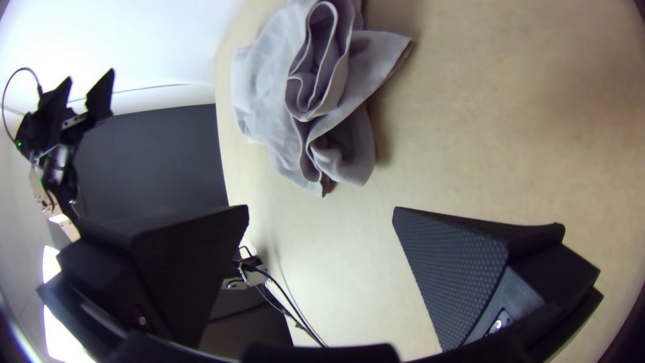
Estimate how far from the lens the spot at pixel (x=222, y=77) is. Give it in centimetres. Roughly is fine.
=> Approximately 64 centimetres.
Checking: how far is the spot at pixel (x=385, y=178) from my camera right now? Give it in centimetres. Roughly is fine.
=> Approximately 20 centimetres.
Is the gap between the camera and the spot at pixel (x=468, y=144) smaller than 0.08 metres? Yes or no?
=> No.
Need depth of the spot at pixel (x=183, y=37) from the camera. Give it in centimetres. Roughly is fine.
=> Approximately 54 centimetres.
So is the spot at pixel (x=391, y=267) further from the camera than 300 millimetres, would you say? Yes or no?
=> No.
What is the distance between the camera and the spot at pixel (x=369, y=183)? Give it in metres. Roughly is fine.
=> Approximately 0.22 metres.
